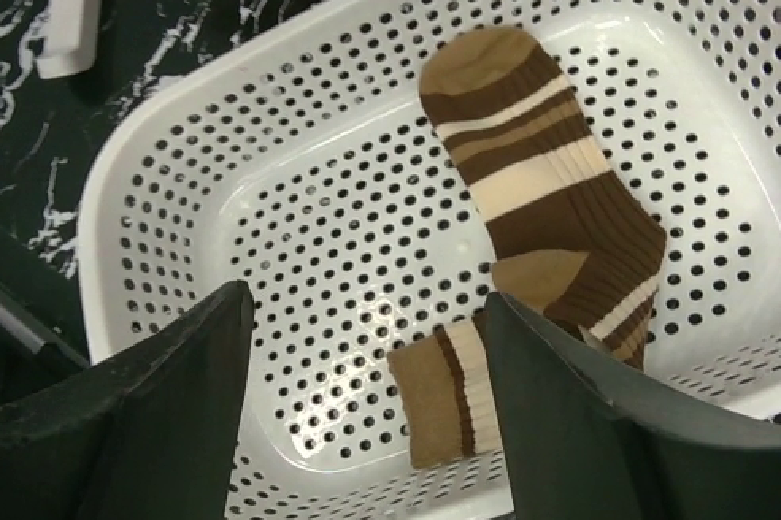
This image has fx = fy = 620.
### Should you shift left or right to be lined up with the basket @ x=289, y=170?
left

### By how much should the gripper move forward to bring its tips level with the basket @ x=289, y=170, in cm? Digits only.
19.3

